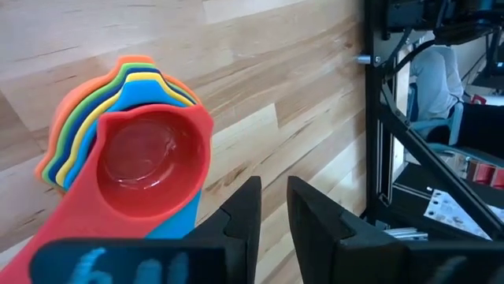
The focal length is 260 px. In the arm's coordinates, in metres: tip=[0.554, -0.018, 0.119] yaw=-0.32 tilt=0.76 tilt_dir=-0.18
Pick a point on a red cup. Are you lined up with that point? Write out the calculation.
Red cup: at (150, 161)
Going straight down, the gripper lands at: (202, 158)
Error right in the image ≈ -0.025 m
Error up in the image ≈ 0.000 m
Image right, in the arm's axes = (cos(yaw), sin(yaw)) = (cos(-0.32), sin(-0.32)) = (0.949, -0.315)
Image up, in the arm's axes = (-sin(yaw), cos(yaw)) = (0.315, 0.949)
Move = error right · image right + error up · image up = -0.025 · (0.949, -0.315) + 0.000 · (0.315, 0.949) = (-0.024, 0.008) m
New position = tip + move = (0.554, -0.018) + (-0.024, 0.008) = (0.530, -0.010) m
Length of the move = √((-0.024)² + 0.008²) = 0.025 m
Lined up (within 0.02 m)? 0.025 ≥ 0.02, so no
